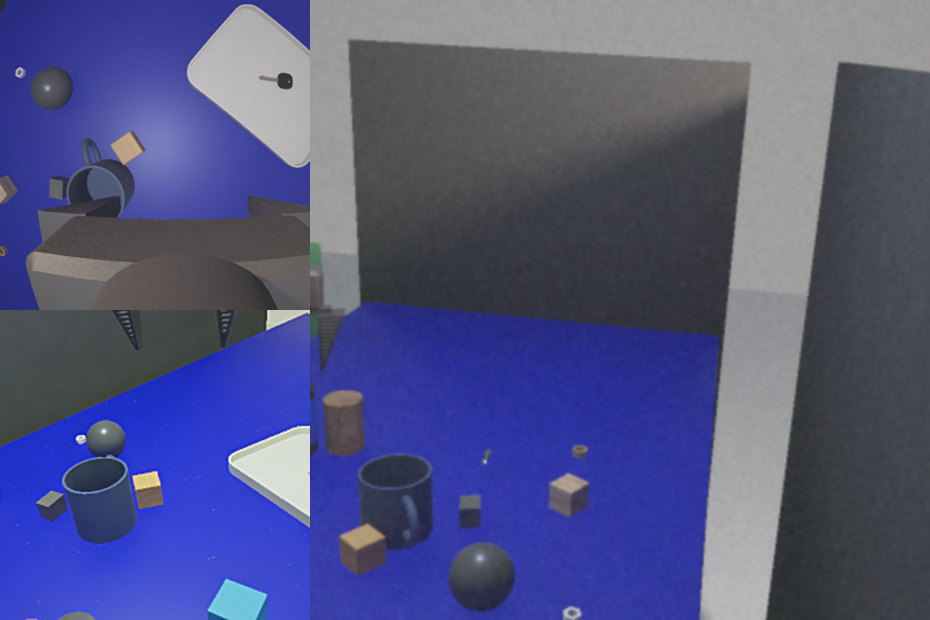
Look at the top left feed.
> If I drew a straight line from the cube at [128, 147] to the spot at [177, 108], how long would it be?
9.6 centimeters.
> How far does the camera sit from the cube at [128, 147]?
34.9 centimeters.
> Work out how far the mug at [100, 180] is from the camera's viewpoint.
38.9 centimeters.
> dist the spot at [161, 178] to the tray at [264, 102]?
19.9 centimeters.
